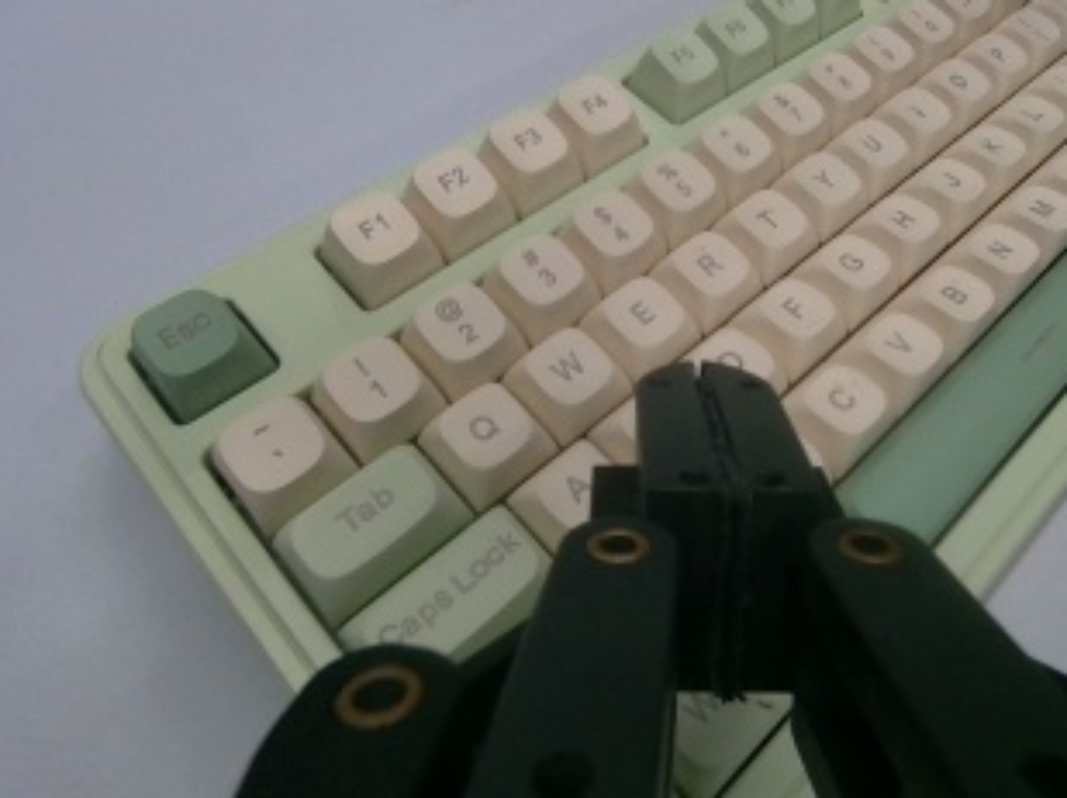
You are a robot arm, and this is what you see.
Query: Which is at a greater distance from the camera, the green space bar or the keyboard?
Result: the keyboard
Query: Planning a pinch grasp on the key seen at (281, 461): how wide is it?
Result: roughly 1.6 cm
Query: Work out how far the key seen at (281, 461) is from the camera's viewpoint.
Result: roughly 12.0 cm
